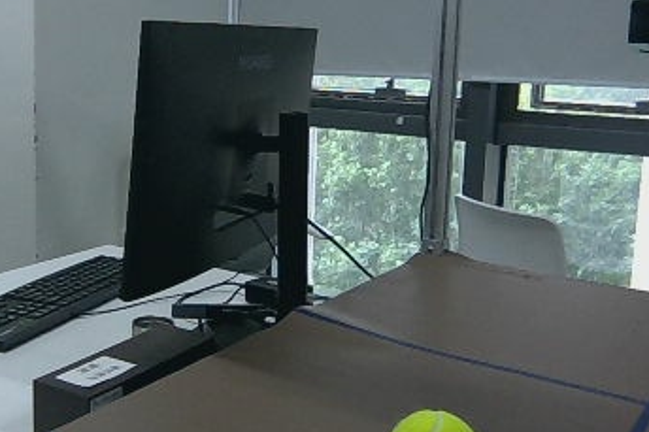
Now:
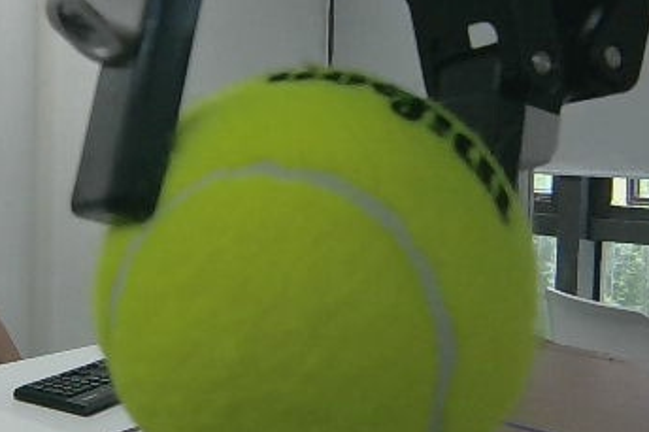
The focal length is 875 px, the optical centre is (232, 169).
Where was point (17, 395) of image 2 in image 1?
out of view
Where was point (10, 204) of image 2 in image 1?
out of view
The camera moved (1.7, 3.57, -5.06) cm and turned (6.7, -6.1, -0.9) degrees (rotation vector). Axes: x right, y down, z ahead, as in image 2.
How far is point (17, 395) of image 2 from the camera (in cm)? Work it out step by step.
Same point in image 1: out of view, so can't triangulate
Depth by eye ≈ 128.9 cm
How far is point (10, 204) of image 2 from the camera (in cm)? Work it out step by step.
Same point in image 1: out of view, so can't triangulate
Depth by eye ≈ 254.7 cm
